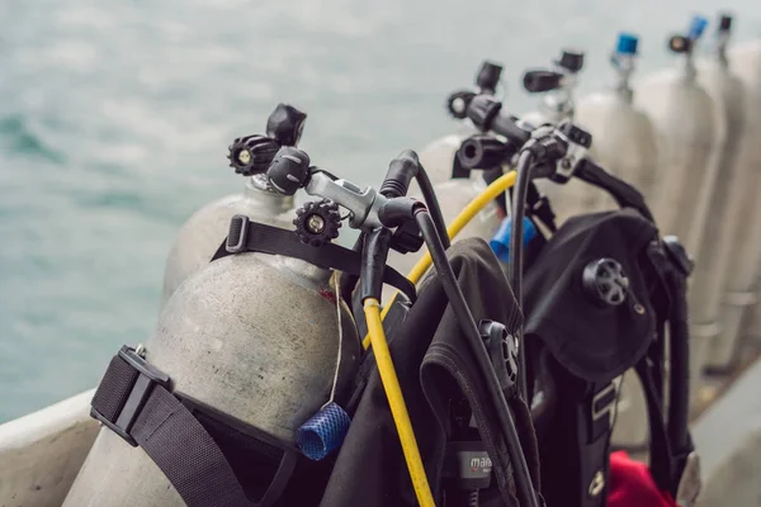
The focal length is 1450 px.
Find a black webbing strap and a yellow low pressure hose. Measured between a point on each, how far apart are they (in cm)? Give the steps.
Black webbing strap: pixel (298, 250), depth ≈ 137.9 cm
Yellow low pressure hose: pixel (455, 230), depth ≈ 157.5 cm
Gap across the image ≈ 16.1 cm
Depth gap = 157.5 − 137.9 = 19.6 cm
Straight-line distance = √(gap across the image² + depth gap²) = √(16.1² + 19.6²) = 25.4 cm
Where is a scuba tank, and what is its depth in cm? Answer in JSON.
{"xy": [637, 170], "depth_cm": 238.2}
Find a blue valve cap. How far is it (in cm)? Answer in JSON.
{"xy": [322, 432], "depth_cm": 132.3}
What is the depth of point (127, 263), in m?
2.490
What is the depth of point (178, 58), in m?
3.018
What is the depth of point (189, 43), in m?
3.072
